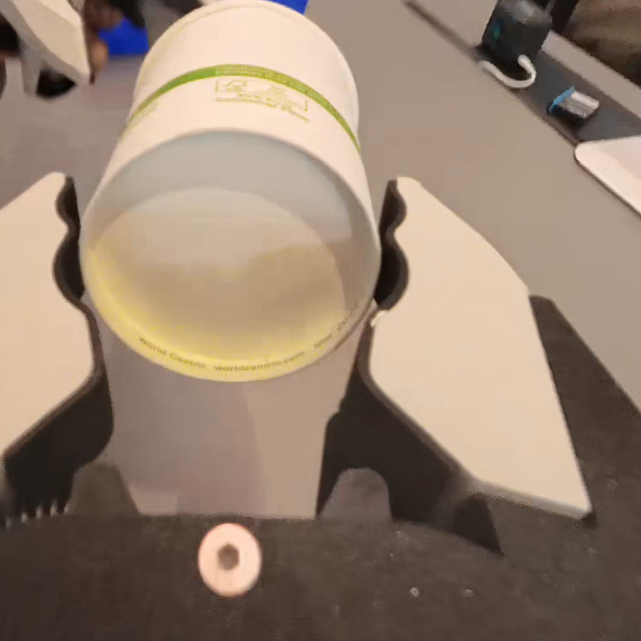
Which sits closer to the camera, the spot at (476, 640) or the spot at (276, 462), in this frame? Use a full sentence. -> When the spot at (476, 640) and the spot at (276, 462) are compared by distance to the camera, the closer is the spot at (476, 640).
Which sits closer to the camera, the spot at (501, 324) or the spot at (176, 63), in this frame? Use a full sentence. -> When the spot at (501, 324) and the spot at (176, 63) are compared by distance to the camera, the closer is the spot at (501, 324).
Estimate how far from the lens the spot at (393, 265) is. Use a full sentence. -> Relative to the camera, the spot at (393, 265) sits at a depth of 10 centimetres.
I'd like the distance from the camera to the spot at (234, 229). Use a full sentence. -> Relative to the camera, the spot at (234, 229) sits at a depth of 10 centimetres.
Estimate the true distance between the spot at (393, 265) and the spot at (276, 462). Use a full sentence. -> The spot at (276, 462) lies at a distance from the spot at (393, 265) of about 22 centimetres.
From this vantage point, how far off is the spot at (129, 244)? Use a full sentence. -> By my estimate, the spot at (129, 244) is 10 centimetres from the camera.
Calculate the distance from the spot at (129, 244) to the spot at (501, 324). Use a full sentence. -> Going straight from the spot at (129, 244) to the spot at (501, 324) covers 7 centimetres.
